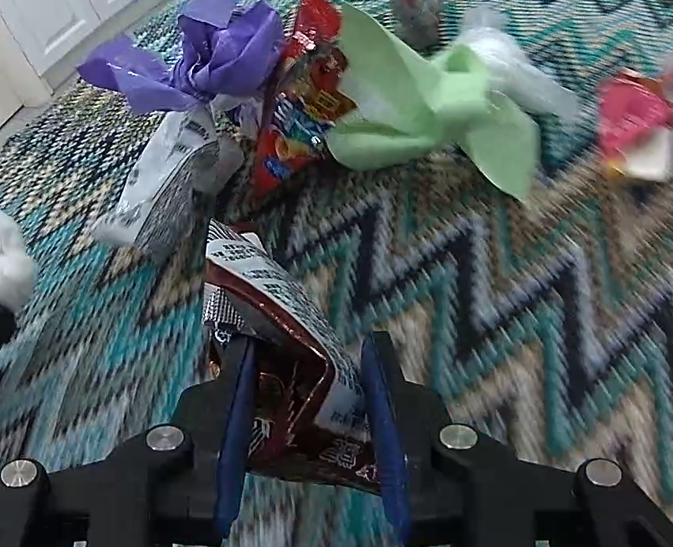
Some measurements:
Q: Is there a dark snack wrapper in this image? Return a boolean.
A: True
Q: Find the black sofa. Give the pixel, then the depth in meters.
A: Black sofa not visible.
